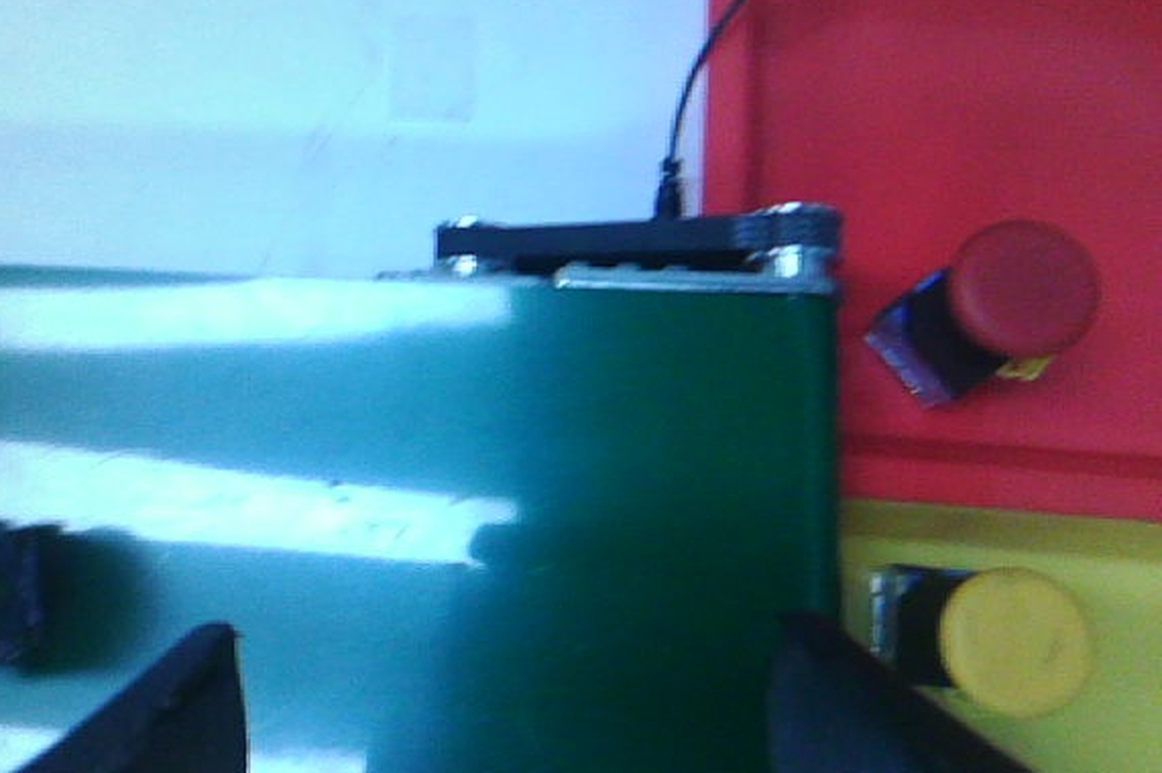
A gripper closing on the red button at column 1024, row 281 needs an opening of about 1.5 inches.
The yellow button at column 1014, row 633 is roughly 1.4 inches across.
